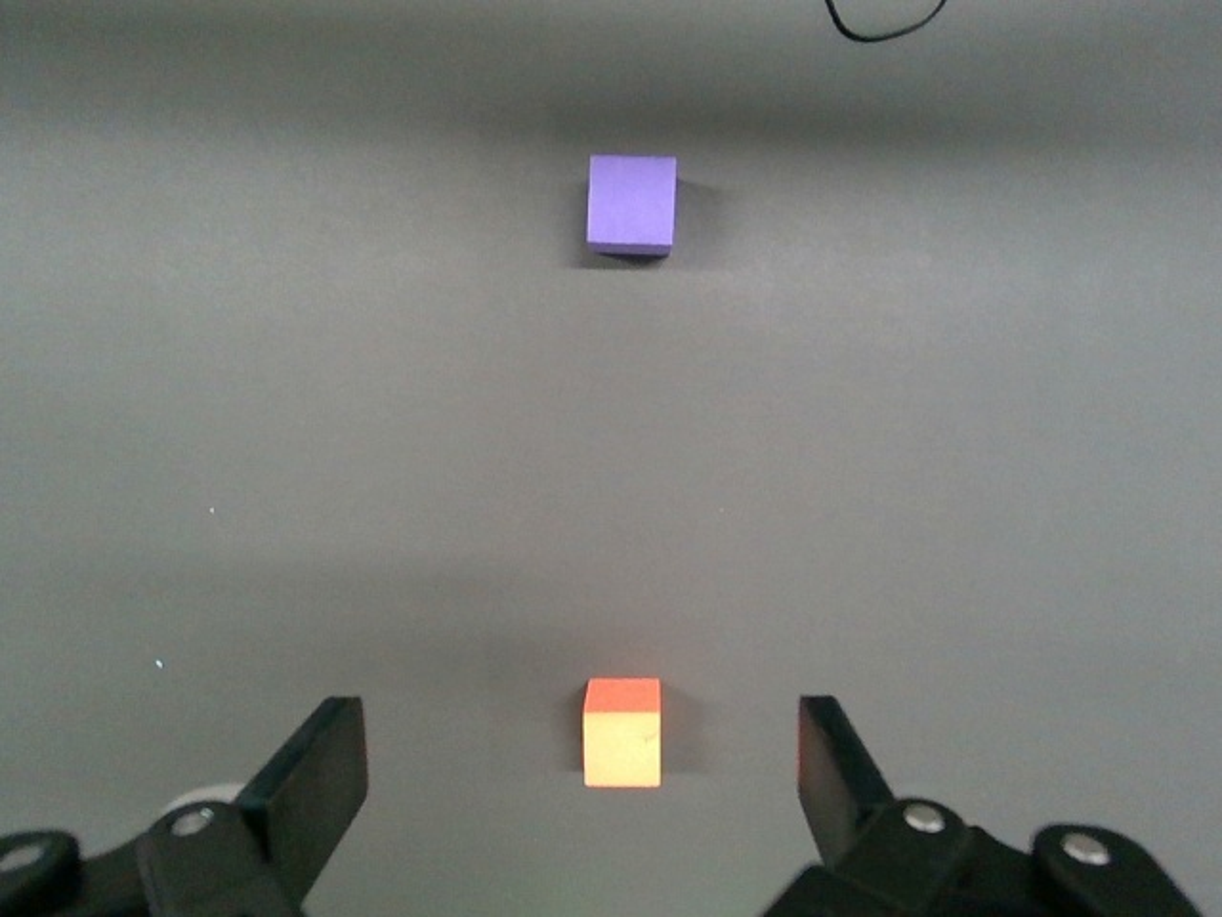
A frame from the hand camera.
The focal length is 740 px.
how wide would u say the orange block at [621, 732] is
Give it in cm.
6.2 centimeters
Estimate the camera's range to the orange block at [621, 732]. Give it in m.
0.574 meters
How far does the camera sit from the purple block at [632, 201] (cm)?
51.5 centimeters
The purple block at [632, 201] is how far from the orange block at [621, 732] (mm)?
397 millimeters
